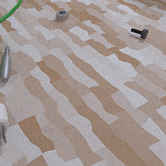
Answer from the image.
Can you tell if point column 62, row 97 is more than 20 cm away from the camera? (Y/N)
Y.
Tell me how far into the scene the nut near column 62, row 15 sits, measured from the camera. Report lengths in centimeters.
Close to 38 cm.
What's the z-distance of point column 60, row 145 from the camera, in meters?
Approximately 0.21 m.
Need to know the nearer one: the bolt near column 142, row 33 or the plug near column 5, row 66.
The plug is in front.
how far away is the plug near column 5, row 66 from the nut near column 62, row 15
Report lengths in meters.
About 0.15 m.
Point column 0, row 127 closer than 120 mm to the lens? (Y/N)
N.
